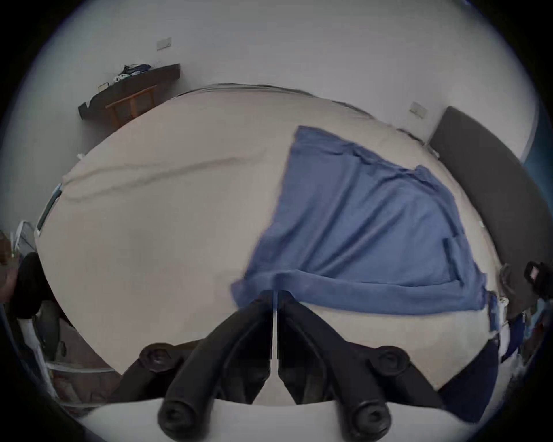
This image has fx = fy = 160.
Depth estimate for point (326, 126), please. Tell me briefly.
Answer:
In camera coordinates, point (326, 126) has a depth of 0.524 meters.
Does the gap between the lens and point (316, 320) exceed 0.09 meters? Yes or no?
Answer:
No
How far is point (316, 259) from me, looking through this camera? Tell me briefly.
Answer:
From where the picture was taken, point (316, 259) is about 0.207 meters away.
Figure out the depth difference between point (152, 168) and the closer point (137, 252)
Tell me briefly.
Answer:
The difference in camera distance, point (152, 168) minus point (137, 252), is 0.102 meters.
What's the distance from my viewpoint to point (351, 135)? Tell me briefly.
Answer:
From where the picture was taken, point (351, 135) is about 0.518 meters away.
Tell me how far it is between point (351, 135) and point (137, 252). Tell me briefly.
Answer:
From point (351, 135) to point (137, 252) it is 0.692 meters.
